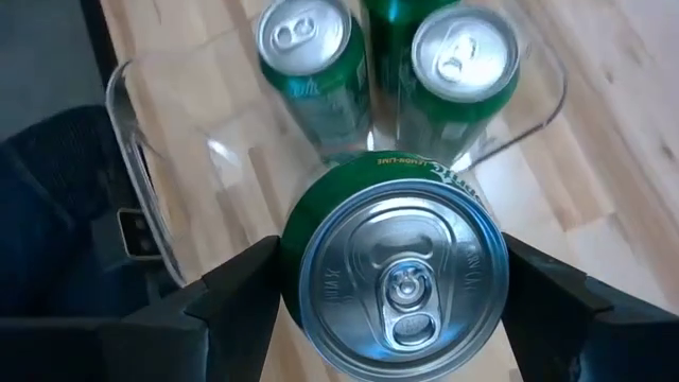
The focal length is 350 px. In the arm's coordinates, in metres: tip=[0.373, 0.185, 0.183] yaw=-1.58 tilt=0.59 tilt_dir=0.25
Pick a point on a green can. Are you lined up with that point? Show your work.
Green can: at (395, 271)
Going straight down, the gripper lands at: (376, 250)
Gap right in the picture ≈ 0.006 m
Gap up in the picture ≈ -0.006 m
Picture right, in the arm's axes = (cos(yaw), sin(yaw)) = (cos(-1.58), sin(-1.58)) = (-0.009, -1.000)
Picture up, in the arm's axes = (-sin(yaw), cos(yaw)) = (1.000, -0.009)
Move = gap right * picture right + gap up * picture up = 0.006 * (-0.009, -1.000) + (-0.006) * (1.000, -0.009) = (-0.006, -0.006) m
New position = tip + move = (0.373, 0.185) + (-0.006, -0.006) = (0.367, 0.179) m
Distance to move = sqrt((-0.006)^2 + (-0.006)^2) = 0.008 m
Lined up (within 0.02 m)? 0.008 < 0.02, so yes
